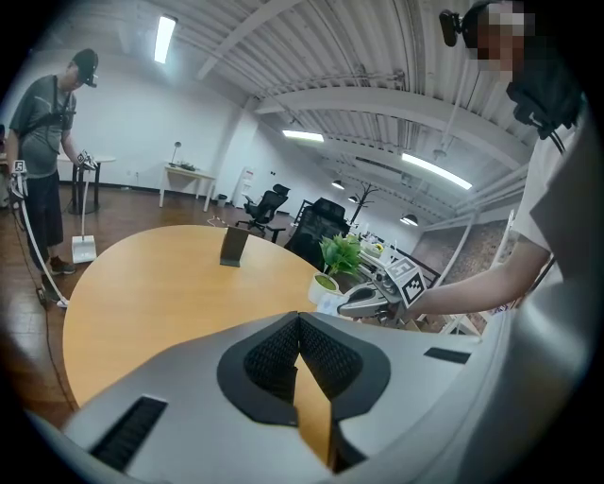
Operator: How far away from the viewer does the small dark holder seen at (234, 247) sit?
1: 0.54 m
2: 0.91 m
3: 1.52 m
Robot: 1
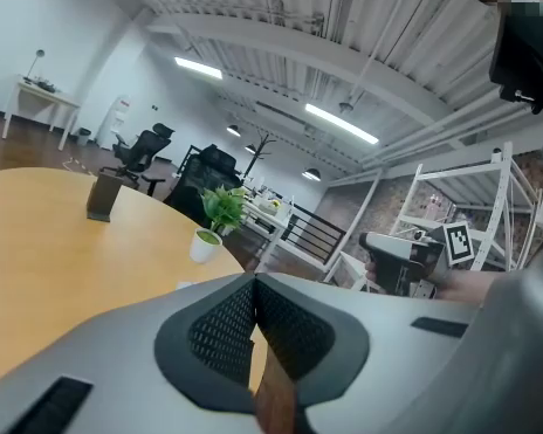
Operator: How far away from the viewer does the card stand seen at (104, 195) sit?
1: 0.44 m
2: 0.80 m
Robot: 1
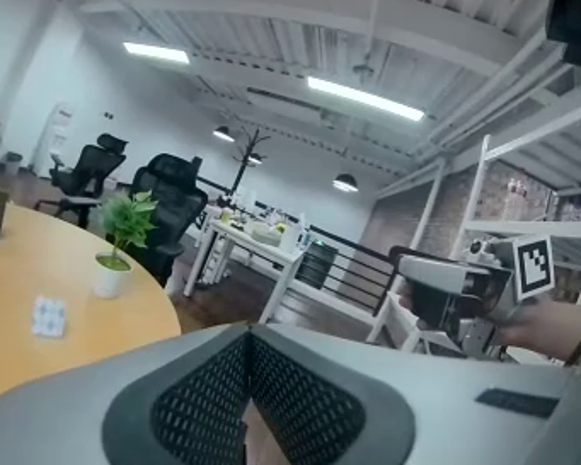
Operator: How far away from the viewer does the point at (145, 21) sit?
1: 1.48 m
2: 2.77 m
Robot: 2
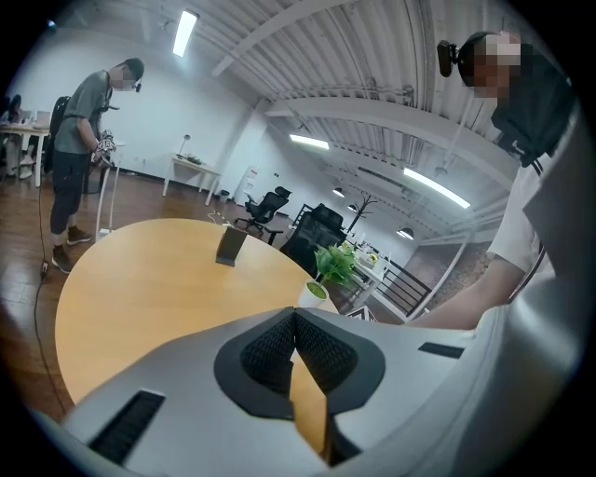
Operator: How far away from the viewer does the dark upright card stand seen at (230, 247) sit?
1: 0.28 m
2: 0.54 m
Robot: 2
